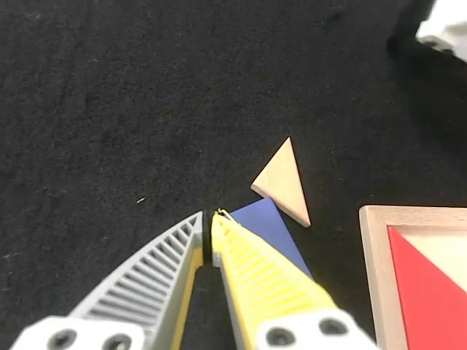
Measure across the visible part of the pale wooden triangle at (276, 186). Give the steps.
Actual span ≈ 2.4 cm
Edge pixels: (256, 192), (300, 181)
Span in the image = √((300 - 256)² + (192 - 181)²) = 45 px
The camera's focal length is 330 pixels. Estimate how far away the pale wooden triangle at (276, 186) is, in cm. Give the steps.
Depth = focal length × actual span / span in the image = 330 × 2.4 / 45 = 17.6 cm
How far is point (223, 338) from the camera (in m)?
0.15
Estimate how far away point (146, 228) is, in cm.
16.2
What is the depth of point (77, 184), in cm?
16.8
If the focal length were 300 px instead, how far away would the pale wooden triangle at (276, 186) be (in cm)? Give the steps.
Depth = focal length × actual span / span in the image = 300 × 2.4 / 45 = 16.0 cm
